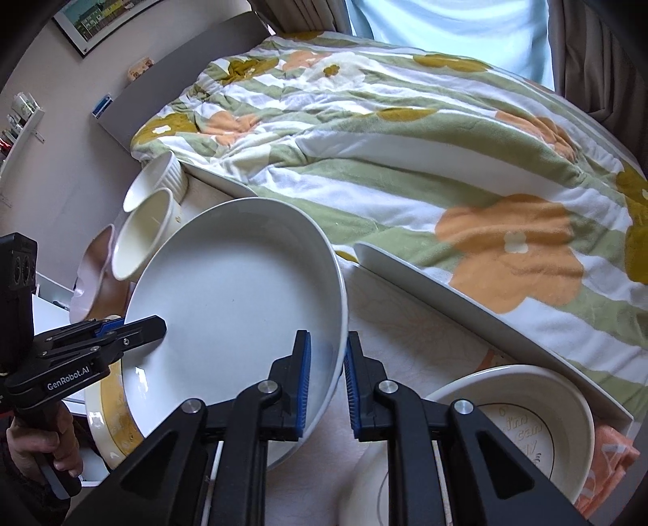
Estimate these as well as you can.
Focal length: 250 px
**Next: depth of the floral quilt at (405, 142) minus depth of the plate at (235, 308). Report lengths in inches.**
9.4

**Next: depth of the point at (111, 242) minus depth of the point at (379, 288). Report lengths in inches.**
2.6

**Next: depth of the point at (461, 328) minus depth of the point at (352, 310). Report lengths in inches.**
-1.2

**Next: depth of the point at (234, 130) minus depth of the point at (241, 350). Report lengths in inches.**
22.9

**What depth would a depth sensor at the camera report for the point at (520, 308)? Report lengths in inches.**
10.9

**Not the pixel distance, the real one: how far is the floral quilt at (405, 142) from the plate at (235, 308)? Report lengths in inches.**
16.4

